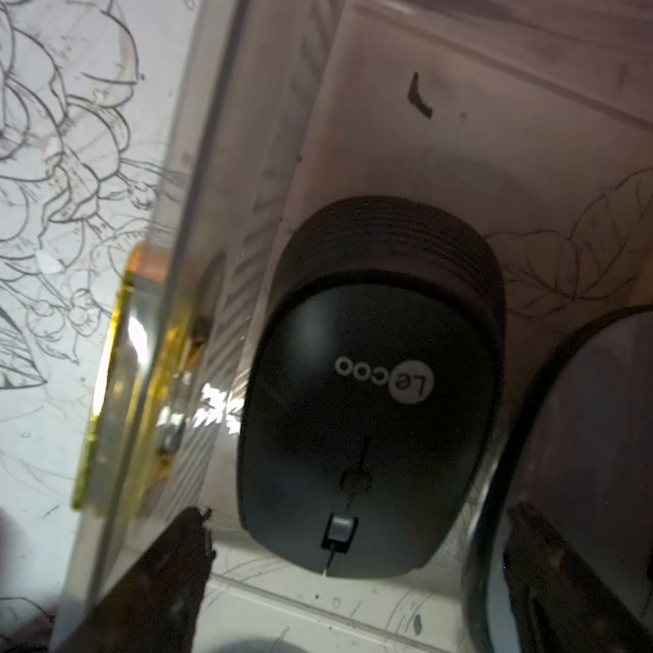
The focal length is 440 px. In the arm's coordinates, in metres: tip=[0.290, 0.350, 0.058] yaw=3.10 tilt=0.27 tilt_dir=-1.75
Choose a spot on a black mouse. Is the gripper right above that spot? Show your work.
Black mouse: pixel (373, 394)
Where the gripper would land: (357, 504)
Error right in the image ≈ 0.004 m
Error up in the image ≈ 0.026 m
Image right, in the arm's axes = (cos(yaw), sin(yaw)) = (cos(3.10), sin(3.10)) = (-0.999, 0.042)
Image up, in the arm's axes = (-sin(yaw), cos(yaw)) = (-0.042, -0.999)
Move = error right × image right + error up × image up = 0.004 × (-0.999, 0.042) + 0.026 × (-0.042, -0.999) = (-0.005, -0.026) m
Goal = tip + move = (0.290, 0.350) + (-0.005, -0.026) = (0.285, 0.324) m
Length of the move = √((-0.005)² + (-0.026)²) = 0.026 m
Lined up (within 0.02 m)? 0.026 ≥ 0.02, so no
